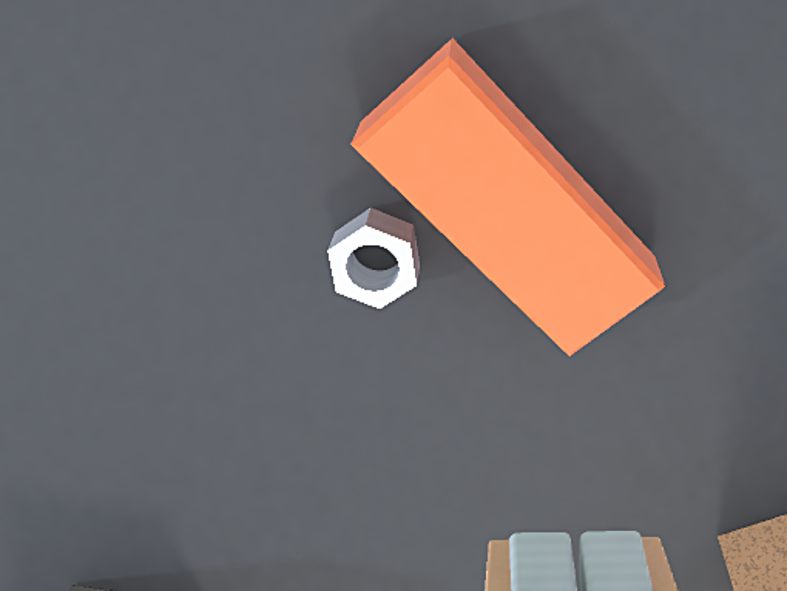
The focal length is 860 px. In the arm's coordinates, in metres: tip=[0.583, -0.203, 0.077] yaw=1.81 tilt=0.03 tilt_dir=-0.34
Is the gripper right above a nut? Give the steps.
Nut: at (374, 280)
Going straight down, the gripper lands at: (540, 242)
Gap right in the image ≈ -0.040 m
Gap up in the image ≈ -0.016 m
Image right, in the arm's axes = (cos(yaw), sin(yaw)) = (cos(1.81), sin(1.81)) = (-0.237, 0.972)
Image up, in the arm's axes = (-sin(yaw), cos(yaw)) = (-0.972, -0.237)
Move = gap right × image right + gap up × image up = -0.040 × (-0.237, 0.972) + (-0.016) × (-0.972, -0.237) = (0.025, -0.035) m
Target = tip + move = (0.583, -0.203) + (0.025, -0.035) = (0.608, -0.238) m
Distance to move = √(0.025² + (-0.035)²) = 0.043 m
Lined up (within 0.02 m)? 0.043 ≥ 0.02, so no
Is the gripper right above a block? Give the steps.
Block: at (508, 199)
Going straight down, the gripper lands at: (540, 242)
Gap right in the image ≈ -0.007 m
Gap up in the image ≈ 0.010 m
Image right, in the arm's axes = (cos(yaw), sin(yaw)) = (cos(1.81), sin(1.81)) = (-0.237, 0.972)
Image up, in the arm's axes = (-sin(yaw), cos(yaw)) = (-0.972, -0.237)
Move = gap right × image right + gap up × image up = -0.007 × (-0.237, 0.972) + 0.010 × (-0.972, -0.237) = (-0.008, -0.009) m
Target = tip + move = (0.583, -0.203) + (-0.008, -0.009) = (0.575, -0.212) m
Distance to move = √((-0.008)² + (-0.009)²) = 0.012 m
Lined up (within 0.02 m)? 0.012 < 0.02, so yes
